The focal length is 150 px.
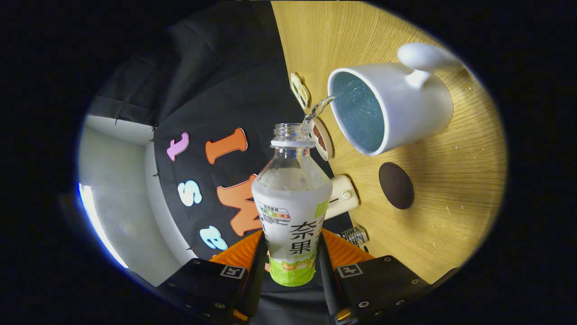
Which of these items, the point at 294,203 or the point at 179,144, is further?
the point at 179,144

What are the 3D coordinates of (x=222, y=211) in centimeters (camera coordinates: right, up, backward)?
(-43.6, -31.0, -80.8)

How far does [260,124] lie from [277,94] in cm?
25.2

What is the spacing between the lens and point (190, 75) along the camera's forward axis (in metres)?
0.675

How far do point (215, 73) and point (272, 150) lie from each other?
831mm

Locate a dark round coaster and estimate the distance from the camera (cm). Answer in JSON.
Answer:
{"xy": [396, 185], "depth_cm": 20.6}

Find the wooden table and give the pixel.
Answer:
(451, 189)

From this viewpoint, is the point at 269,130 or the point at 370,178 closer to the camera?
the point at 370,178

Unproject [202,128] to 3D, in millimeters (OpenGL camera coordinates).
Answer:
(-627, 316, -864)

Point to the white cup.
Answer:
(405, 108)

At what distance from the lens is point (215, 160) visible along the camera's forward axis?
825mm

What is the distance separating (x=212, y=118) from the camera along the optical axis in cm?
85.3

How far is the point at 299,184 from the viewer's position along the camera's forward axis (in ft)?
0.297

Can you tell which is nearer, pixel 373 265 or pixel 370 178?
pixel 373 265

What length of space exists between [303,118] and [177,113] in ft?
3.529

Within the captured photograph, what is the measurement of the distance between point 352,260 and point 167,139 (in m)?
1.477

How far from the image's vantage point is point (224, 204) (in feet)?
2.598

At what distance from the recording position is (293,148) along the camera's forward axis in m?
0.096

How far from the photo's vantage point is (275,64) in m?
0.806

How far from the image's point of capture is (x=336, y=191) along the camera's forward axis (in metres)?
0.429

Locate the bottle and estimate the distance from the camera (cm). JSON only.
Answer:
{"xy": [292, 212], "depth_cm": 8.9}
